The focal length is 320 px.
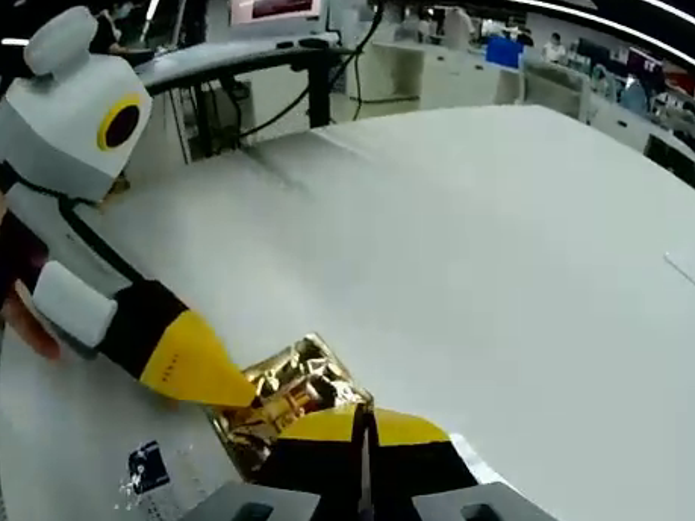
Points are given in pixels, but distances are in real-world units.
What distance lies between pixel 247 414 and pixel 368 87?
11.688 feet

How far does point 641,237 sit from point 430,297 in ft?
0.950

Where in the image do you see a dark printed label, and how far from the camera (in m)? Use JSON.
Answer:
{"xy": [152, 485], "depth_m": 0.097}

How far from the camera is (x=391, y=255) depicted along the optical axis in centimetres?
21.7

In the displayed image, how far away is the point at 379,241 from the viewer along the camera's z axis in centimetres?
22.8

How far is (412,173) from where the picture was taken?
1.033ft

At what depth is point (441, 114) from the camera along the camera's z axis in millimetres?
519

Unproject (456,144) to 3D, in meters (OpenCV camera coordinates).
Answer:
(0.145, -0.157, 0.394)

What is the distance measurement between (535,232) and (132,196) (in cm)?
40.9

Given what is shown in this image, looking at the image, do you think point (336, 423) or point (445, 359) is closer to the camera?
point (336, 423)

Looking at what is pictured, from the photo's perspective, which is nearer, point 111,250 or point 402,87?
point 111,250

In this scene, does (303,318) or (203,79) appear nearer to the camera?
(303,318)

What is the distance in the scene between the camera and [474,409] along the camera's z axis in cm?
13.1

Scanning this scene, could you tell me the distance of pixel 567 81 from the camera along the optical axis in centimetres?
122.2

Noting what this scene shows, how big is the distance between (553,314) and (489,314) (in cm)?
4.7

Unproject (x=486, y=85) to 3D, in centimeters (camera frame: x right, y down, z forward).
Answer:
(99.7, -129.5, 194.0)

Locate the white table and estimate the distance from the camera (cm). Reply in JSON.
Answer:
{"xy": [539, 237], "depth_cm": 23.7}

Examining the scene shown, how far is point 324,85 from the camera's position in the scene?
46.4 cm

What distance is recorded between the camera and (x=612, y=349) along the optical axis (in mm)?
148
